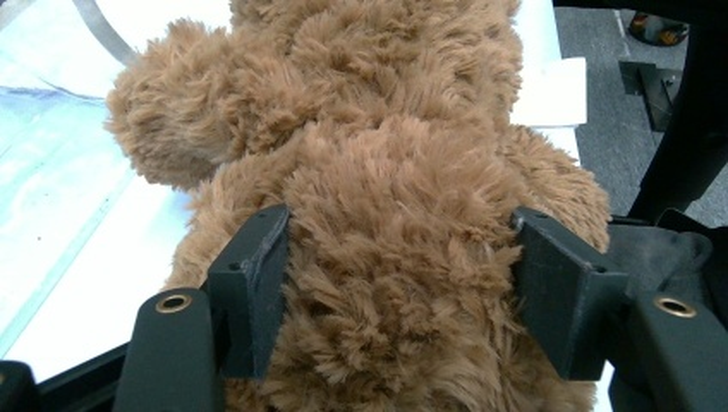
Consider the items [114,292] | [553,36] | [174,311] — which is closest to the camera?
[174,311]

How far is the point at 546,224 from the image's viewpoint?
0.084 m

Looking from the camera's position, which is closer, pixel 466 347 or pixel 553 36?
pixel 466 347

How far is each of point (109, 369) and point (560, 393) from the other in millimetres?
88

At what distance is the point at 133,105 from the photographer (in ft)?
0.513

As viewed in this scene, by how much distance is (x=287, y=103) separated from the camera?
10.9cm

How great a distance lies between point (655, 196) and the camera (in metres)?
0.432

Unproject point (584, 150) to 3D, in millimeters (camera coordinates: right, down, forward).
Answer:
(632, -157, 1051)

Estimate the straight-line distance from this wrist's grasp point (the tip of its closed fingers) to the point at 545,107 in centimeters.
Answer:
19.6

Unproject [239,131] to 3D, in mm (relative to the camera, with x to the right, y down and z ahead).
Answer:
(-39, -24, 118)

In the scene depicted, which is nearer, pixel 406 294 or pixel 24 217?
pixel 406 294

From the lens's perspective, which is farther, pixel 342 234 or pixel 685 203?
pixel 685 203

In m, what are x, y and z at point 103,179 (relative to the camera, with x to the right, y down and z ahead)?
(-0.168, -0.017, 0.239)

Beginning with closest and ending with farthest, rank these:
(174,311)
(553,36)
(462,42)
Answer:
(174,311) → (462,42) → (553,36)

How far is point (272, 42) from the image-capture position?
0.402 feet

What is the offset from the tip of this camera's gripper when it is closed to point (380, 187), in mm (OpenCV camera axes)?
(-6, -11, -23)

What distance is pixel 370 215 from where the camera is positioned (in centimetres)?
8.7

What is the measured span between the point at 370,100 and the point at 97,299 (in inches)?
7.35

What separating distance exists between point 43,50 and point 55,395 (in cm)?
38.2

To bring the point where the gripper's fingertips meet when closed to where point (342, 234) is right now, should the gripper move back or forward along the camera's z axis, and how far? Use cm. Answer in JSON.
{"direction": "back", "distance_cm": 2.5}

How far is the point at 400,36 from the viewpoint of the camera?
0.357 feet

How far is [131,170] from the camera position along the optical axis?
24.3 centimetres

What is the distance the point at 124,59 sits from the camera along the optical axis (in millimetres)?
220

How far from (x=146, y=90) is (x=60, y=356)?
0.451 ft

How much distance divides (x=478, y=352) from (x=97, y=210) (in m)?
0.241

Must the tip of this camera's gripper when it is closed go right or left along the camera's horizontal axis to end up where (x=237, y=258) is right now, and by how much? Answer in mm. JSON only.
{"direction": "left", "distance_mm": 34}

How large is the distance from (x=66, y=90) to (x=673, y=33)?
1667 millimetres
